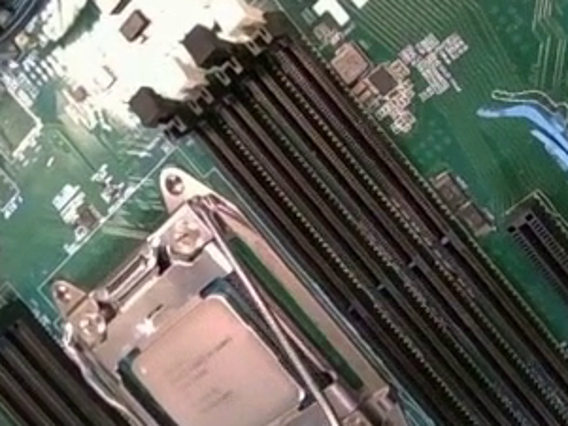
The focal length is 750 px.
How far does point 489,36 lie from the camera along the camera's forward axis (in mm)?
162

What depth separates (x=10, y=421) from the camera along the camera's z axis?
9.78 inches

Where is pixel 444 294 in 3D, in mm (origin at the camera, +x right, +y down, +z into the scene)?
(39, 20, 178)

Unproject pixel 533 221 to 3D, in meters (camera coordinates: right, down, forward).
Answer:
(0.054, 0.002, 0.159)

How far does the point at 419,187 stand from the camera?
175 millimetres

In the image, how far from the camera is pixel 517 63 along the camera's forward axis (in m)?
0.161

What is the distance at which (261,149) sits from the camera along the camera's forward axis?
0.601 ft

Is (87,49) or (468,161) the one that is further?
(87,49)

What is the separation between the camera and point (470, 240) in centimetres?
17.7

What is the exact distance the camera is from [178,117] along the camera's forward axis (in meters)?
0.177

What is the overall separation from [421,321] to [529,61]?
66 millimetres

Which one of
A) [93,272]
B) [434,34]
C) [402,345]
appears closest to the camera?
[434,34]

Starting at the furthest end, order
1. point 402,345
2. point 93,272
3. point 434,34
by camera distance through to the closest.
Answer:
point 93,272 > point 402,345 > point 434,34

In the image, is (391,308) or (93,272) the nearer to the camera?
(391,308)

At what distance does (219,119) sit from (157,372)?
0.076 meters

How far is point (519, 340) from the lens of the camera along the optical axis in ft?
0.574

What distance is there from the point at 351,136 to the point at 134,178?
0.065 metres

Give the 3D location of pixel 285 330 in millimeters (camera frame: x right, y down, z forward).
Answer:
(1, 32, 196)

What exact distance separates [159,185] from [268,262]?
3.6 cm

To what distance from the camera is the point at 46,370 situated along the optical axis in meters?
0.235

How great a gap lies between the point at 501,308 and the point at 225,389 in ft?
0.261

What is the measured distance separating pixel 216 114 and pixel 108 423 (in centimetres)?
10.9

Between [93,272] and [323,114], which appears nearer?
[323,114]
